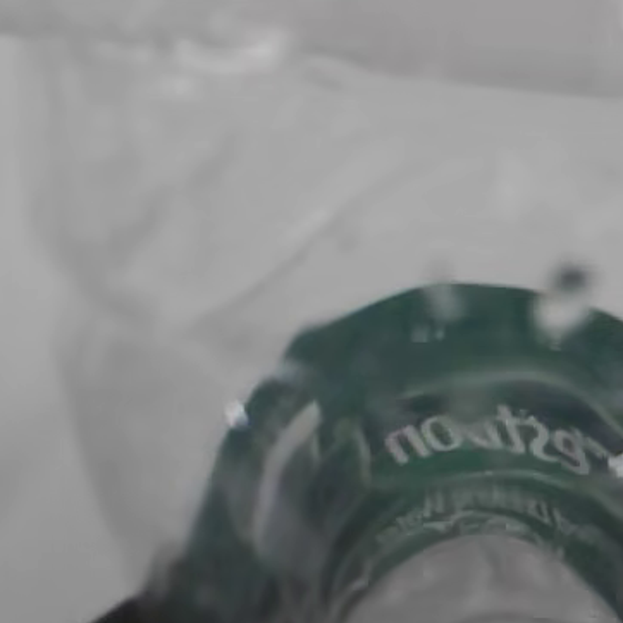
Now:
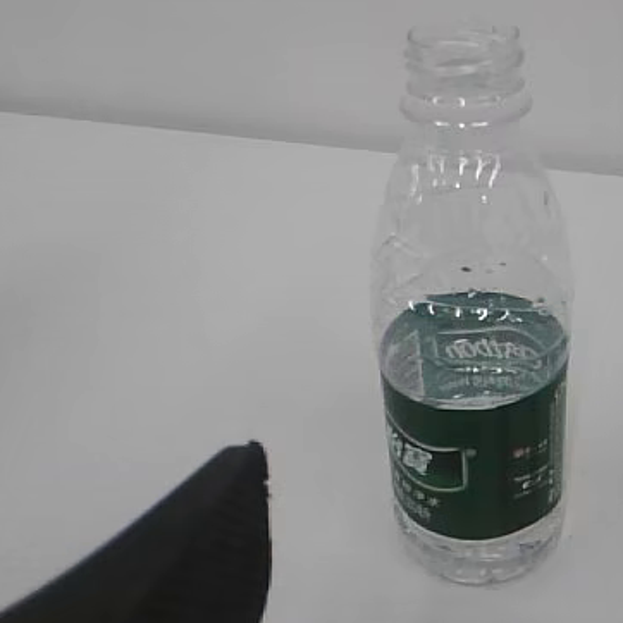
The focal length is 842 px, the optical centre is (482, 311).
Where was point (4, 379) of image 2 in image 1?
out of view
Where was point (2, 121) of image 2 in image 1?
out of view
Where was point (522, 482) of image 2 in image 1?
out of view
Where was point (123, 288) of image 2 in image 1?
out of view
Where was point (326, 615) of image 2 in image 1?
out of view
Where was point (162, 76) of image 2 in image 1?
out of view
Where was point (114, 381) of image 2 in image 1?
out of view
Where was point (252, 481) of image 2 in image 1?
on the gripper
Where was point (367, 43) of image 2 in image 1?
out of view
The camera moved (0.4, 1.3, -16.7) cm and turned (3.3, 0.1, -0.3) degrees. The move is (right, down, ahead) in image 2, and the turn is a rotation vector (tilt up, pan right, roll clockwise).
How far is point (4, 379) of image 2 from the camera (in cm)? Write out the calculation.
Match in image 1: out of view, so can't triangulate
Depth by eye ≈ 37.8 cm
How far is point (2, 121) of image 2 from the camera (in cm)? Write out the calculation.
Match in image 1: out of view, so can't triangulate
Depth by eye ≈ 61.0 cm
